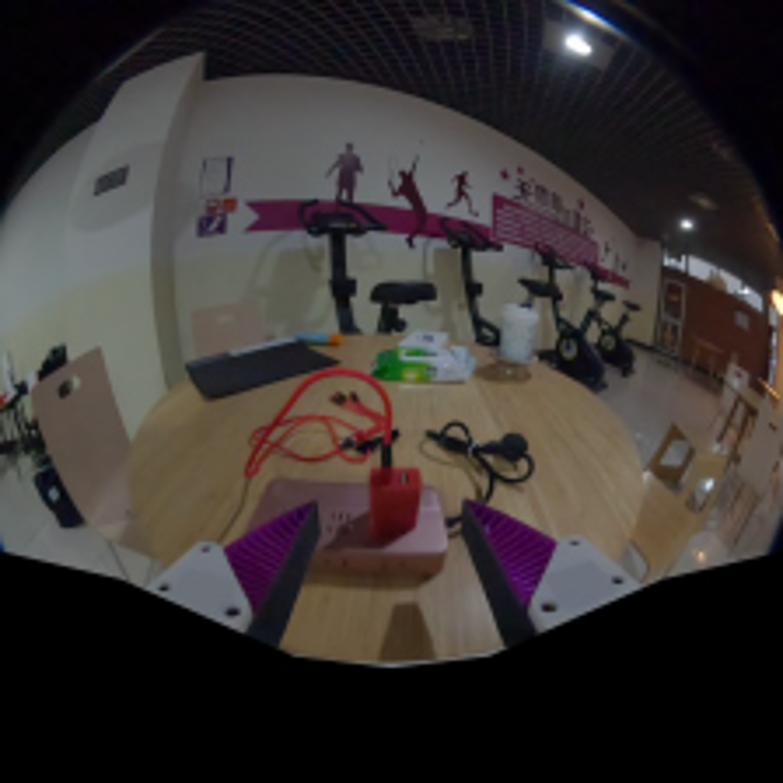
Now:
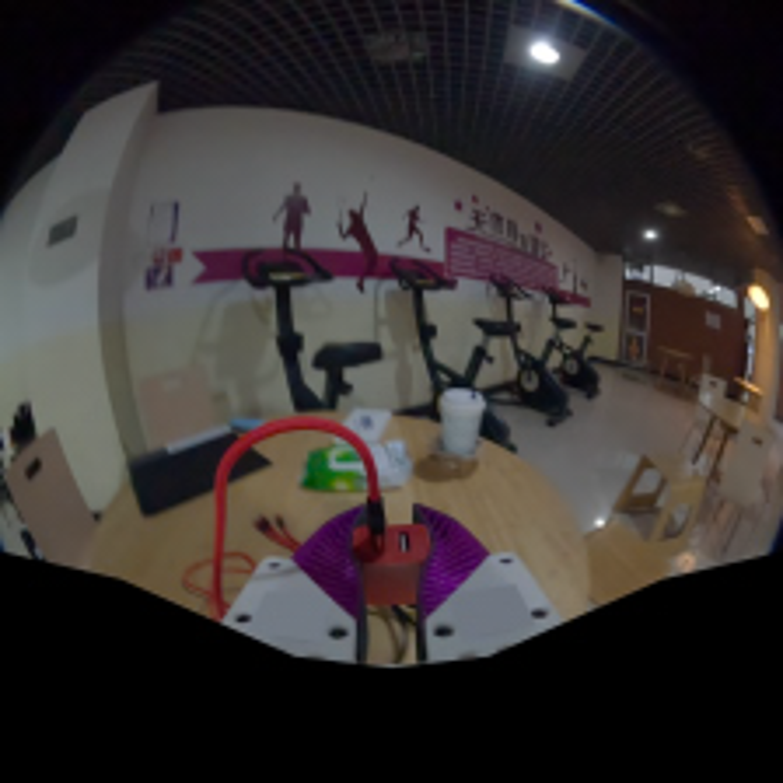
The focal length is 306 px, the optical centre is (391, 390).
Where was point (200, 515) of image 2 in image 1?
[266, 397]
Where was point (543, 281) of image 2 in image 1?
[585, 256]
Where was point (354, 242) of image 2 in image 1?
[405, 201]
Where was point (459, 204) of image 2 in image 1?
[505, 173]
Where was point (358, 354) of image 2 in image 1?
[413, 293]
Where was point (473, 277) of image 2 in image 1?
[518, 244]
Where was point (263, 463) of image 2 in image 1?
[330, 362]
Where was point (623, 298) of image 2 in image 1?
[661, 285]
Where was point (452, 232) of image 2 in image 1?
[499, 199]
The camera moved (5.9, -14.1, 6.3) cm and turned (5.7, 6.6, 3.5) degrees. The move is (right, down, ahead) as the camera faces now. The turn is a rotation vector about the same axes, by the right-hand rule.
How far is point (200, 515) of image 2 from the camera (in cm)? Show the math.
Same point in image 1: (266, 397)
Lens distortion: too large to triangulate
Estimated depth ≈ 41.2 cm
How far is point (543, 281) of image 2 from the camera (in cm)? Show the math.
Same point in image 1: (585, 256)
Lens distortion: too large to triangulate
Estimated depth ≈ 391.6 cm
